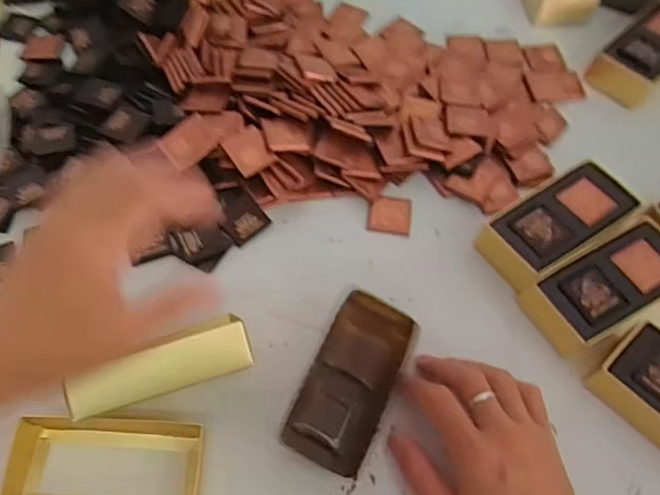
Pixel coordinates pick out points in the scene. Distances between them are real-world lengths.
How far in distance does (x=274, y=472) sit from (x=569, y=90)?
1.446 ft

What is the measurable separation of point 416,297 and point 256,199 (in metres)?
0.148

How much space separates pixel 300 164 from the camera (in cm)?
45.7

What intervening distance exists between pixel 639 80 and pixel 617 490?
348 mm

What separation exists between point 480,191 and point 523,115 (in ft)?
0.319

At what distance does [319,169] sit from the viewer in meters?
0.461

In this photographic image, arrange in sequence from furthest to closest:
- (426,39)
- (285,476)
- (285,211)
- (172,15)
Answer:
(426,39) → (172,15) → (285,211) → (285,476)

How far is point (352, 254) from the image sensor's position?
1.466 feet

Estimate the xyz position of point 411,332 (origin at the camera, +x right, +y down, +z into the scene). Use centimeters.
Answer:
(5.2, 5.7, 37.7)

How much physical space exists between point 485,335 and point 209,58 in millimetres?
322

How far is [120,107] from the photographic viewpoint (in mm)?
463

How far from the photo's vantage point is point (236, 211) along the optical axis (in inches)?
17.53

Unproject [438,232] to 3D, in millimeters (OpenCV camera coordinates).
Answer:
(84, -10, 463)

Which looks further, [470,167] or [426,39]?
[426,39]

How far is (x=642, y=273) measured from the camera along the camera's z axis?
0.428m

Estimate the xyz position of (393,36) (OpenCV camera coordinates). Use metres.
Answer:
(0.059, -0.204, 0.575)

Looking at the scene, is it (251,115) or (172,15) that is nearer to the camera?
(251,115)

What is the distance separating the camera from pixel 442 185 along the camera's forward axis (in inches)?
18.95

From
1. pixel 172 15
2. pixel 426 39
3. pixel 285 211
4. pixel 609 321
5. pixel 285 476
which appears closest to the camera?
pixel 285 476

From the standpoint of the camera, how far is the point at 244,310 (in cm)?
40.7

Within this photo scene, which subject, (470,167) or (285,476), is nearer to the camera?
(285,476)

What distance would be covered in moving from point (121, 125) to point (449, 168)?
10.68 inches

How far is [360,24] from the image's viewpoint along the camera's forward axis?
1.915 ft
